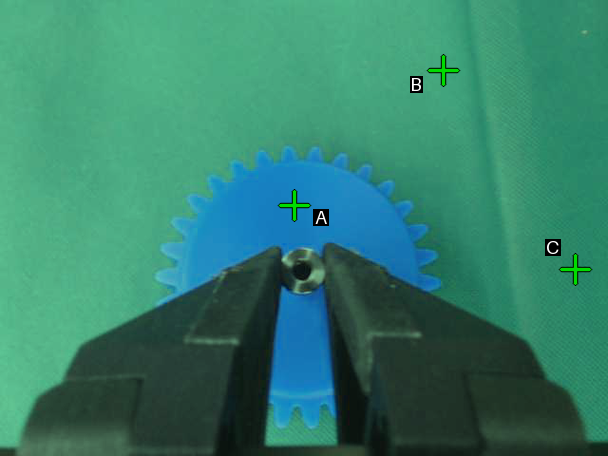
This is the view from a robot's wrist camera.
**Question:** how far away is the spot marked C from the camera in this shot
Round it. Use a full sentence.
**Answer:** Judging by eye, the spot marked C is 22 cm from the camera.

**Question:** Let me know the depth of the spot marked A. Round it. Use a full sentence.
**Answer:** In camera coordinates, the spot marked A has a depth of 19 cm.

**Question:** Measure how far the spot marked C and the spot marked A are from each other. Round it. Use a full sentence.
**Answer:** Going straight from the spot marked C to the spot marked A covers 11 cm.

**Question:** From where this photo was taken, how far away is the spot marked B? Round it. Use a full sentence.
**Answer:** Relative to the camera, the spot marked B sits at a depth of 24 cm.

